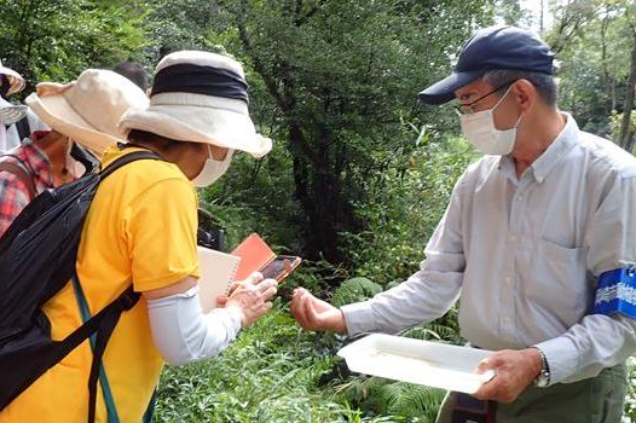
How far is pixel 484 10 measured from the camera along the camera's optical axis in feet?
34.0

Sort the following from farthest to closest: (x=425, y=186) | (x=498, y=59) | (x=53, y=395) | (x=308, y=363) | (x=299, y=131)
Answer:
1. (x=299, y=131)
2. (x=425, y=186)
3. (x=308, y=363)
4. (x=498, y=59)
5. (x=53, y=395)

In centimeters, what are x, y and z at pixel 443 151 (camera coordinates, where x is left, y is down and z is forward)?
(-174, -83, 937)

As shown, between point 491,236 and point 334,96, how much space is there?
7.08 metres

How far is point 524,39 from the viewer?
2.18 m

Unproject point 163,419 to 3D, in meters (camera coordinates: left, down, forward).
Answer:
(0.95, 1.29, 3.97)

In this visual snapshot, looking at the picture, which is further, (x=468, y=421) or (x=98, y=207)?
(x=468, y=421)

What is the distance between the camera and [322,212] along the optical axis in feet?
32.4

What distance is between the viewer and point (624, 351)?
6.71ft

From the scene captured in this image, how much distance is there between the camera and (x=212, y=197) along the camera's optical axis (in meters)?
10.7

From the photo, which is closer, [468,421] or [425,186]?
[468,421]

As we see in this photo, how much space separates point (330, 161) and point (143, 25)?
15.1 ft

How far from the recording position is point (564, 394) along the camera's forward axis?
85.3 inches

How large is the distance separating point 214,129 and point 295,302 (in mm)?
1041

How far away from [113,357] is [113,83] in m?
1.22

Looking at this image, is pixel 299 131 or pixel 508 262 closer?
pixel 508 262

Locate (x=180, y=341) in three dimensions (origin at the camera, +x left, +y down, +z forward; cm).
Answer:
(33, 32, 157)

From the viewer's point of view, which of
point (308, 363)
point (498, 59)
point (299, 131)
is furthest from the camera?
point (299, 131)

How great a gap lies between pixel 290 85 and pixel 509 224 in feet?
24.5

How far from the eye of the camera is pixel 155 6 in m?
11.5

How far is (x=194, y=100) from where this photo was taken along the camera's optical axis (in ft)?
5.81

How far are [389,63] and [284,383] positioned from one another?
5.24 m

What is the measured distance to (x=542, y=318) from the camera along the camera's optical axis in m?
2.18
